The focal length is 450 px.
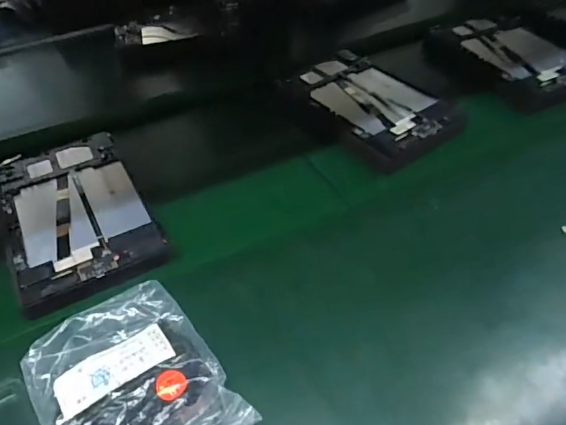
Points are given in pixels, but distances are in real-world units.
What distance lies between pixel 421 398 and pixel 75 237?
14.81 inches

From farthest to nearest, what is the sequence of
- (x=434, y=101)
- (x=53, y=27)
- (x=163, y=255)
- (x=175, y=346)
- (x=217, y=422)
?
(x=53, y=27) → (x=434, y=101) → (x=163, y=255) → (x=175, y=346) → (x=217, y=422)

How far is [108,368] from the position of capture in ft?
1.179

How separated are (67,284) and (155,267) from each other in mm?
87

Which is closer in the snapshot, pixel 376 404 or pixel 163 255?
pixel 376 404

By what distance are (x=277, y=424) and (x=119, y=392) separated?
13.3 cm

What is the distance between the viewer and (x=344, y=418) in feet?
1.208

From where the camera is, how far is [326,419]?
36.5cm

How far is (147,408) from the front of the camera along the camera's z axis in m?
0.352

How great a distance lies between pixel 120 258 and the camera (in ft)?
1.463

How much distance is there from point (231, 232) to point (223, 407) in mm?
212

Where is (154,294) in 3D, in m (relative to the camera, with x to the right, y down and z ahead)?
(-0.121, 0.078, 0.414)

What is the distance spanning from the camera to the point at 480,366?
41.3cm

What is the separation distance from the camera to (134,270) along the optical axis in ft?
1.481

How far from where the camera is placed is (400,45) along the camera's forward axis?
2.826 feet

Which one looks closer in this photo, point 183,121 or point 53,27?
point 183,121

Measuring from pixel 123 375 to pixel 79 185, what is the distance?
0.869 ft

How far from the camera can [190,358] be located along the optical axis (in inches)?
14.71

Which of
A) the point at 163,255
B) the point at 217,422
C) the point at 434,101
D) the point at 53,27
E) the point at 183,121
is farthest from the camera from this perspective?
the point at 53,27

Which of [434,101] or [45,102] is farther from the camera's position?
[45,102]

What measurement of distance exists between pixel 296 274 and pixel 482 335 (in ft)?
0.634

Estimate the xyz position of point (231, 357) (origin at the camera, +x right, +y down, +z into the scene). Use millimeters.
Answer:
(-49, 136, 410)

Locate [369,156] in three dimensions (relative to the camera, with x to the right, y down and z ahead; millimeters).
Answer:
(110, -71, 597)
